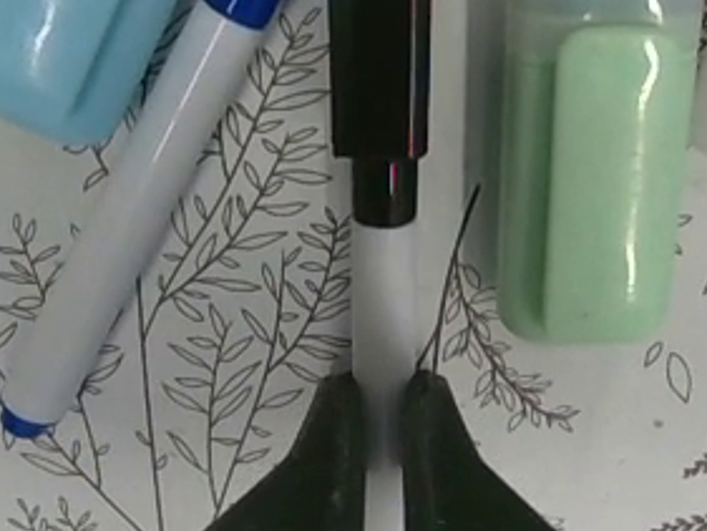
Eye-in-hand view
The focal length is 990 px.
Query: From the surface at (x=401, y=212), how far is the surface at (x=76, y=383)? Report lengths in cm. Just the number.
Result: 5.7
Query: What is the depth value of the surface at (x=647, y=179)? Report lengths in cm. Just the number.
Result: 11.9
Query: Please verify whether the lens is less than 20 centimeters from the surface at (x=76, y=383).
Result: yes
